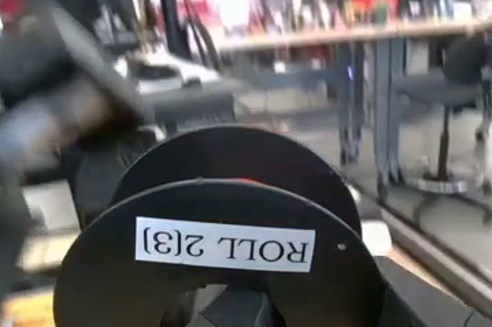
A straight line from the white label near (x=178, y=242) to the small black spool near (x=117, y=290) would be 1.7 cm long.
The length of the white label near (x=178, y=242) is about 3.4 cm.
